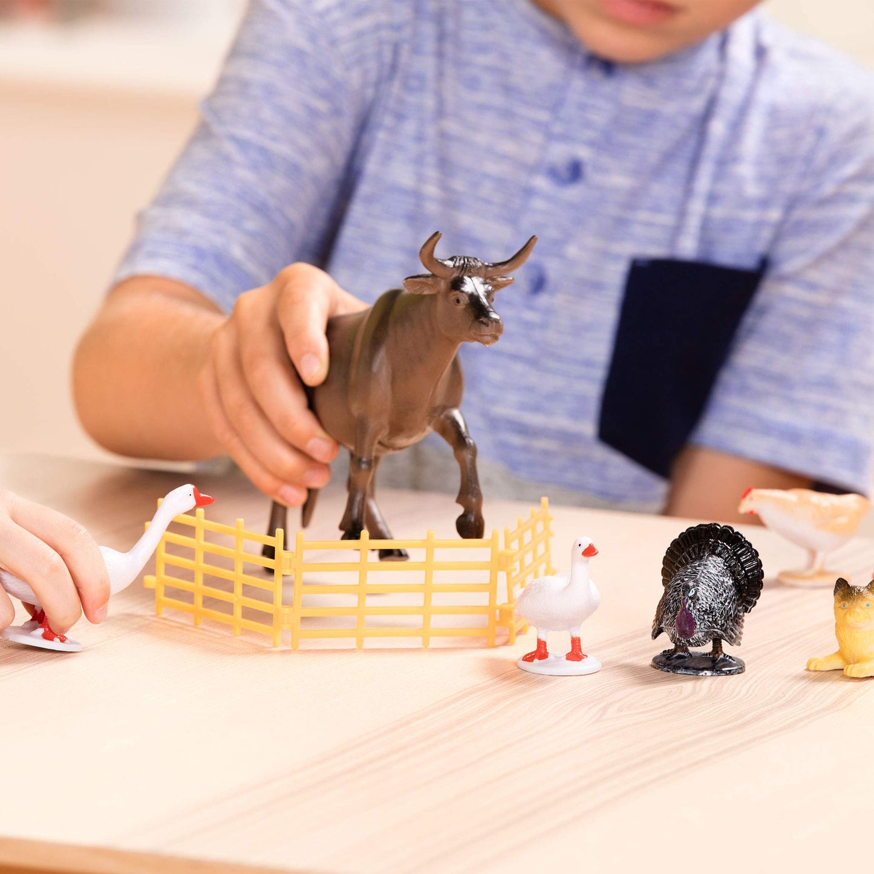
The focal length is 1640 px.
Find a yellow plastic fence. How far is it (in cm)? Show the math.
Location: (354, 602)
Endpoints: (144, 581), (553, 571)
Apparent span = √((553 - 144)² + (581 - 571)²) = 409 px
Physical span ≈ 12.6 cm
Distance = focal length × physical span / apparent span = 1640 × 12.6 / 409 = 50.5 cm
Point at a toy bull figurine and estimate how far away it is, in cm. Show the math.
Location: (406, 381)
Endpoints: (343, 538), (461, 255)
Apparent span = √((461 - 343)² + (538 - 255)²) = 307 px
Physical span ≈ 9.5 cm
Distance = focal length × physical span / apparent span = 1640 × 9.5 / 307 = 50.7 cm
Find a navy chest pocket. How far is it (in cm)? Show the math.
Location: (669, 353)
Endpoints: (629, 456), (704, 264)
Apparent span = √((704 - 629)² + (456 - 264)²) = 206 px
Physical span ≈ 9.7 cm
Distance = focal length × physical span / apparent span = 1640 × 9.7 / 206 = 77.2 cm
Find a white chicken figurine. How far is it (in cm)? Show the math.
Location: (561, 616)
Endpoints: (551, 675), (577, 538)
Apparent span = √((577 - 551)² + (675 - 538)²) = 139 px
Physical span ≈ 4.0 cm
Distance = focal length × physical span / apparent span = 1640 × 4.0 / 139 = 47.2 cm
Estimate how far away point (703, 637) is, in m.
0.470
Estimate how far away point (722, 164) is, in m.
0.776
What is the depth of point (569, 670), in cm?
47.0
